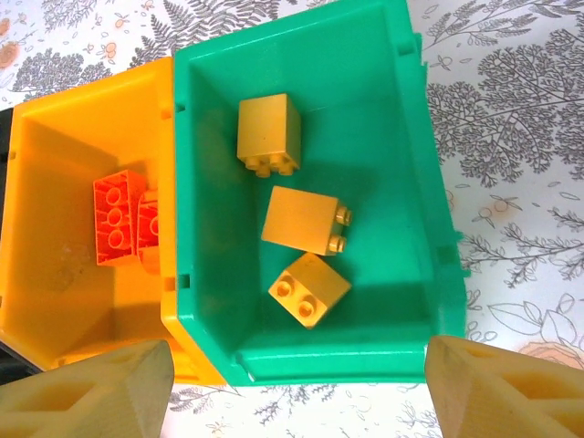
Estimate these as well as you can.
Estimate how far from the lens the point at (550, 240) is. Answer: 18.8 centimeters.
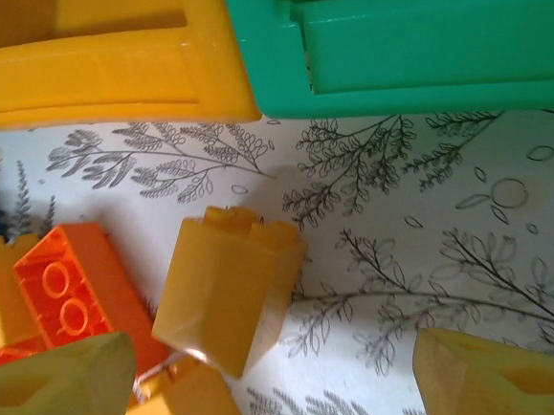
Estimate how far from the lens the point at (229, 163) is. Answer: 13.9 centimeters.
